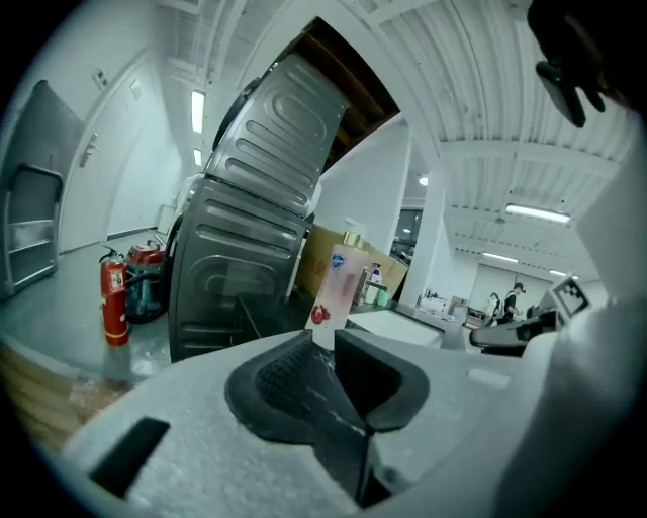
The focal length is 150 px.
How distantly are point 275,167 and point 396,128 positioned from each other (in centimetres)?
173.8

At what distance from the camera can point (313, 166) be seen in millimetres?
699

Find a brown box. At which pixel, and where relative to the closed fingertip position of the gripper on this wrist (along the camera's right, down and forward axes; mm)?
(321, 253), offset (-17, -58, 801)

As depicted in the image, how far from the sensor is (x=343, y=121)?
1.419m

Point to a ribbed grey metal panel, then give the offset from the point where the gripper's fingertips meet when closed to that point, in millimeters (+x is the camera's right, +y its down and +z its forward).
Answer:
(243, 243), offset (-332, -97, 462)

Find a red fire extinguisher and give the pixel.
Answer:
(114,300)

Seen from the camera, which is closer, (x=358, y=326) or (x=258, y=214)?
(x=358, y=326)

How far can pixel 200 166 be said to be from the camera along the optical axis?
278.3 cm

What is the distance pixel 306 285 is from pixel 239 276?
45.4cm

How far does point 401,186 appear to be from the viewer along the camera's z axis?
126.7 centimetres

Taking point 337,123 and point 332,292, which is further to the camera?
point 337,123

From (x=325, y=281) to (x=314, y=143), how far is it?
2.389ft

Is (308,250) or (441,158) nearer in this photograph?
(308,250)

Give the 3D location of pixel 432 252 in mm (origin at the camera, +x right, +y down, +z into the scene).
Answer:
(1358, -22, 1668)

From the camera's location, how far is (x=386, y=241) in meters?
1.252

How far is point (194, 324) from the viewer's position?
0.488 m

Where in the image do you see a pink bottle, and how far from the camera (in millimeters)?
[338,285], 254 millimeters

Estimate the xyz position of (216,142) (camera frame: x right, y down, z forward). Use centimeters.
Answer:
(-51.7, -54.5, 54.8)

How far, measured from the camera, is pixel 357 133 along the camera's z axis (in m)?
1.535

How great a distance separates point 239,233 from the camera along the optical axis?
1.808 ft

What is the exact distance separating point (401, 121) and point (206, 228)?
2.191m
